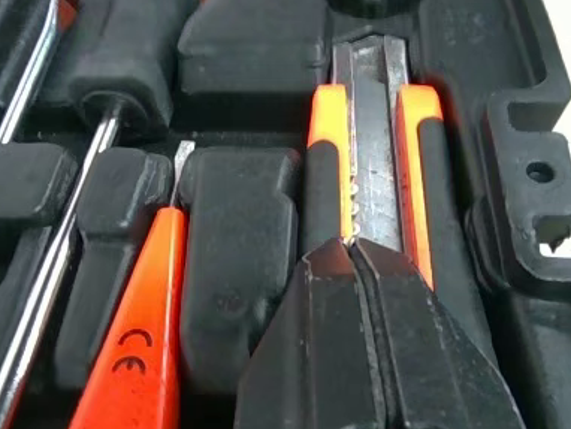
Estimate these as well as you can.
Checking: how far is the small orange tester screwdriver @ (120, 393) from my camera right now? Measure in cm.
Around 8.6 centimeters.

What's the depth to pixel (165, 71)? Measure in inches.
Around 5.2 inches.

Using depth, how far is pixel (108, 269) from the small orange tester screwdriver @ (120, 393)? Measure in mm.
Around 25 millimeters.

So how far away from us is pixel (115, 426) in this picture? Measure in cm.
Around 8.3 centimeters.

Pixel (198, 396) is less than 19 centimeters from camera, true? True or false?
True.

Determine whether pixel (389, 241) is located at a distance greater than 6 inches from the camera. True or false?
False.

